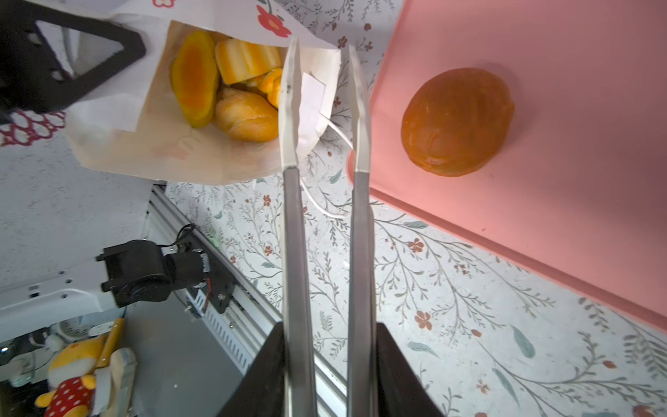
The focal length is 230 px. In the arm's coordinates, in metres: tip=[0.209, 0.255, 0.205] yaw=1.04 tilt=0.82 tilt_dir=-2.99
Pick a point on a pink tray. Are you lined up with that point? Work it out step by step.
Pink tray: pixel (563, 204)
Going straight down, the gripper lands at: (328, 336)
Error right in the image ≈ 0.112 m
Error up in the image ≈ 0.061 m
Image right, in the arm's axes = (cos(yaw), sin(yaw)) = (cos(1.04), sin(1.04)) = (0.506, 0.862)
Image up, in the arm's axes = (-sin(yaw), cos(yaw)) = (-0.862, 0.506)
Move = error right * image right + error up * image up = 0.112 * (0.506, 0.862) + 0.061 * (-0.862, 0.506) = (0.004, 0.127) m
Target = tip + move = (0.209, 0.255) + (0.004, 0.127) = (0.213, 0.382) m
Distance to move = sqrt(0.004^2 + 0.127^2) = 0.127 m
Lined up (within 0.02 m)? 0.127 >= 0.02, so no
